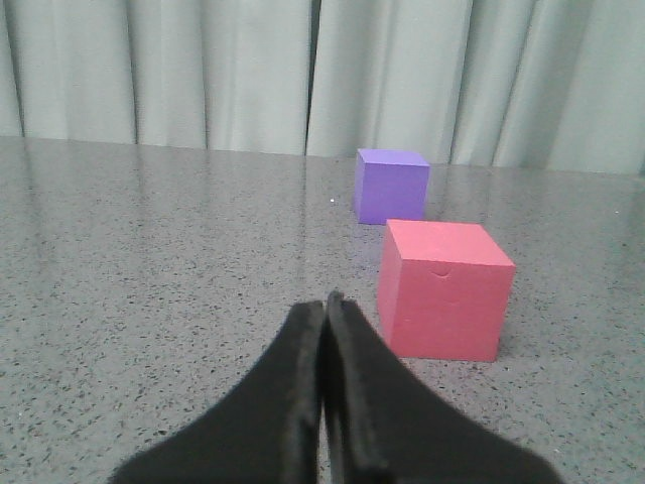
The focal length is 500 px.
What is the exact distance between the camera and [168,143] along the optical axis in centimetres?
68.6

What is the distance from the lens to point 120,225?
423 millimetres

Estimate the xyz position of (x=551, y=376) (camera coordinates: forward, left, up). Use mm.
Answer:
(274, -125, -85)

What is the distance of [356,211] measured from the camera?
0.485 metres

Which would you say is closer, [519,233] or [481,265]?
[481,265]

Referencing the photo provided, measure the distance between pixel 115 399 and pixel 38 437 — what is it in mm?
33

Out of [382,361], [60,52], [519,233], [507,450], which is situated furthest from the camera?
[60,52]

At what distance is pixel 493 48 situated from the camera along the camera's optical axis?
654 millimetres

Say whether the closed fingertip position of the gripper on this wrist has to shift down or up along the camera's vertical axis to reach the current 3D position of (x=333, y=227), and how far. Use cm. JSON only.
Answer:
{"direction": "up", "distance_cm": 2.8}

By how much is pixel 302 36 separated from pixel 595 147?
0.441 m

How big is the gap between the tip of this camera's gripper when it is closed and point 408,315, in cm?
16.3

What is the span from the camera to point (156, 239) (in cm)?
40.3

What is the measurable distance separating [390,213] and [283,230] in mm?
105

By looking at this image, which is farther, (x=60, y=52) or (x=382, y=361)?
(x=60, y=52)

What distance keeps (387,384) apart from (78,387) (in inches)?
8.37

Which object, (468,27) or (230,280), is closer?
(230,280)

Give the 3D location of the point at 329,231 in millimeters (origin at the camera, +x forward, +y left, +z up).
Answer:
(446, -5, -9)

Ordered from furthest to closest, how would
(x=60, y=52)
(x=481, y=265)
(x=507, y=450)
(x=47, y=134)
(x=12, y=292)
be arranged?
(x=47, y=134)
(x=60, y=52)
(x=12, y=292)
(x=481, y=265)
(x=507, y=450)

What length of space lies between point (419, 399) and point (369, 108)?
0.654m

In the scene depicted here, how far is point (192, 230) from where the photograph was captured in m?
0.426

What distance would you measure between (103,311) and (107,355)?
0.047 metres

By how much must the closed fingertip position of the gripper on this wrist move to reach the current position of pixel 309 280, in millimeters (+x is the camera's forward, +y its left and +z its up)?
(240, 9, -9)

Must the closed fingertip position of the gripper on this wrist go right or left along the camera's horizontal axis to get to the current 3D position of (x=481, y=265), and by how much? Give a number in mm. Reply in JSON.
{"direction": "right", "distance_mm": 83}

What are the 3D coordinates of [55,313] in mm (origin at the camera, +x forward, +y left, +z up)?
(295, 157, -54)

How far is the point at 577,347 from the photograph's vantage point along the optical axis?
0.304m

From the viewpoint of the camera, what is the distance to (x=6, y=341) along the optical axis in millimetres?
267

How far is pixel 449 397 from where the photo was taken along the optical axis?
251 millimetres
